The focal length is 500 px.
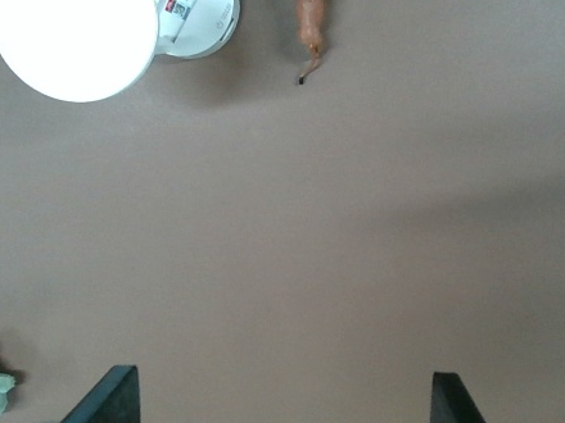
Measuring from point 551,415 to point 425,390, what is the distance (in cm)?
17.8

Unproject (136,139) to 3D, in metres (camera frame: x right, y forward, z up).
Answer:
(-0.174, 0.609, 0.087)

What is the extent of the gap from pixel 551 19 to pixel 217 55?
1.252 feet

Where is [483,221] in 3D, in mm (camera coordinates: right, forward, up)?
(247, 596, -12)

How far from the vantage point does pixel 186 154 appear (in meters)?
0.608

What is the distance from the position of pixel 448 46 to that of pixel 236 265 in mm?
365

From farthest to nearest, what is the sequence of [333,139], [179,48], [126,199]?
[126,199] → [333,139] → [179,48]

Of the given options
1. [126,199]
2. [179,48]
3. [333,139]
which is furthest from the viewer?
[126,199]

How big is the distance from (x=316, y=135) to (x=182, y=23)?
0.629ft

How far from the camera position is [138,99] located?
59.9 cm

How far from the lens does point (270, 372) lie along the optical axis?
66.5cm

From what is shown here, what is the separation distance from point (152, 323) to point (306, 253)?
0.738ft

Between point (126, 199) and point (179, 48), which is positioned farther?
point (126, 199)

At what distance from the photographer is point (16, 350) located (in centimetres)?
68.9

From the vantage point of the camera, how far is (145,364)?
0.678 metres

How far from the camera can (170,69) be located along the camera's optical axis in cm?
58.8

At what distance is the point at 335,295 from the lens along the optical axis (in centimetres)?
63.3

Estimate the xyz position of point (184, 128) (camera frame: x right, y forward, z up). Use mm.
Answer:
(-116, 602, 99)

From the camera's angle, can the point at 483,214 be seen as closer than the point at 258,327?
Yes

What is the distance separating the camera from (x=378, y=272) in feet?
2.038

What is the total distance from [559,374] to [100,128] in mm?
665

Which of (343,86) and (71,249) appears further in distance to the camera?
(71,249)

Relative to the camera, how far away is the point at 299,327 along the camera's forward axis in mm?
647
